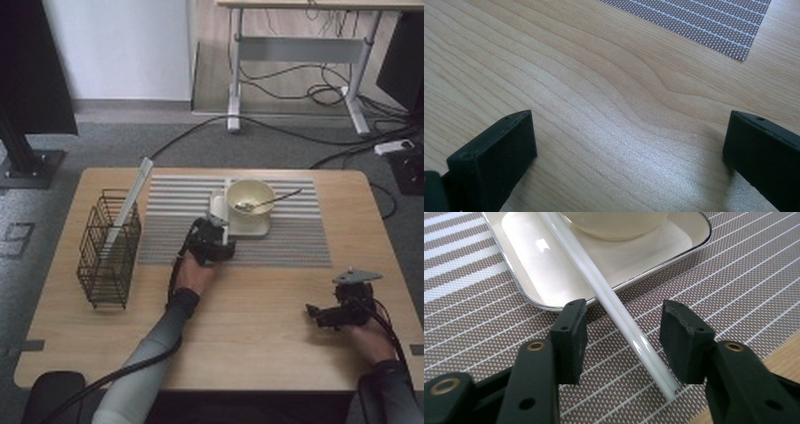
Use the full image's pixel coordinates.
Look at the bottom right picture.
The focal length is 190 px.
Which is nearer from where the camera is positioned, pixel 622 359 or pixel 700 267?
pixel 622 359

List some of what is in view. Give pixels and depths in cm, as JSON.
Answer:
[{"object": "placemat", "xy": [734, 274], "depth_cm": 14.7}, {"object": "bowl", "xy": [615, 222], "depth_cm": 12.9}, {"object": "tray", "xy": [534, 278], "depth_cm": 13.9}, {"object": "chopsticks", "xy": [619, 312], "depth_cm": 9.2}]

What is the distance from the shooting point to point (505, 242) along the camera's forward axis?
152 millimetres

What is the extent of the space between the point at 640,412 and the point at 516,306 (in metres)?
0.104

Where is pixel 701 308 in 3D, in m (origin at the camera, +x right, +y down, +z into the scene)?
(0.061, -0.007, 0.132)

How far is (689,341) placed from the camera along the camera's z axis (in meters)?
0.074

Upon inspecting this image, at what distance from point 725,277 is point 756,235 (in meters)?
0.064

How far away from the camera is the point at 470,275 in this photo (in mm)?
145

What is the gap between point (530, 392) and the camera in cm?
5.2

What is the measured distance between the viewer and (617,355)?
11.6 centimetres

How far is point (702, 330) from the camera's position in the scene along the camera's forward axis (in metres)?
0.073

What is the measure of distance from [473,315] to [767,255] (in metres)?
0.229

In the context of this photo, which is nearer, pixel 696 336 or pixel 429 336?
pixel 696 336

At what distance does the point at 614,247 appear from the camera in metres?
0.155

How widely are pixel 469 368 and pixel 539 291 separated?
62 millimetres

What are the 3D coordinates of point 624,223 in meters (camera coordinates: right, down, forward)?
(0.008, -0.065, 0.132)

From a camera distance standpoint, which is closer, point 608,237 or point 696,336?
point 696,336

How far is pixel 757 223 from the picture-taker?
0.177 meters
